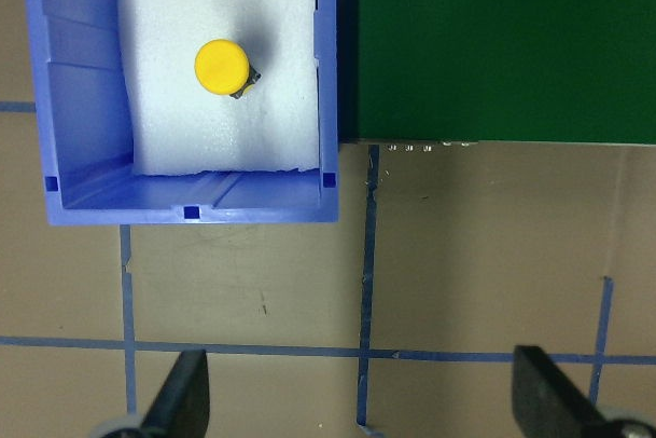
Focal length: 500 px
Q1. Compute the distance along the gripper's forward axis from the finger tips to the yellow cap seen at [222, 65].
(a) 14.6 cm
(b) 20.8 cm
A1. b

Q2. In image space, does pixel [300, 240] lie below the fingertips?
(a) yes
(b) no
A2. b

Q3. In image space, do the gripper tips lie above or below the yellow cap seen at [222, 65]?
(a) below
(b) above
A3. a

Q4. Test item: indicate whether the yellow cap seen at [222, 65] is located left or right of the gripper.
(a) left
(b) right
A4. a

